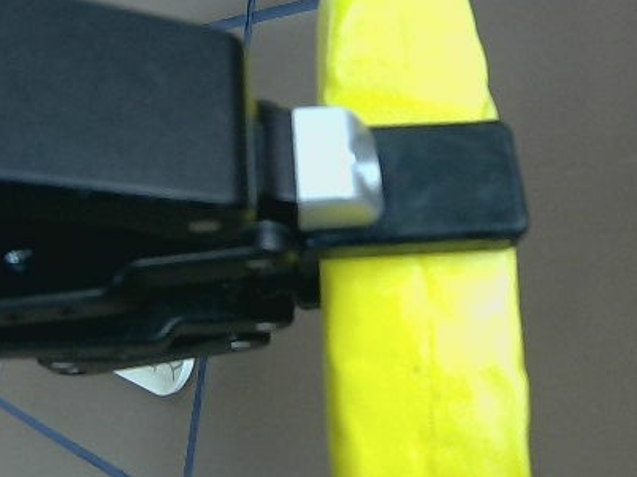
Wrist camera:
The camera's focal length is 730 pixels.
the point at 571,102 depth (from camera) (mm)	380
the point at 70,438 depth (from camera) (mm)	724
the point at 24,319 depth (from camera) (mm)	117
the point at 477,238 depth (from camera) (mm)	119
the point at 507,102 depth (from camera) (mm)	408
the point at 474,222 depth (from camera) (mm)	119
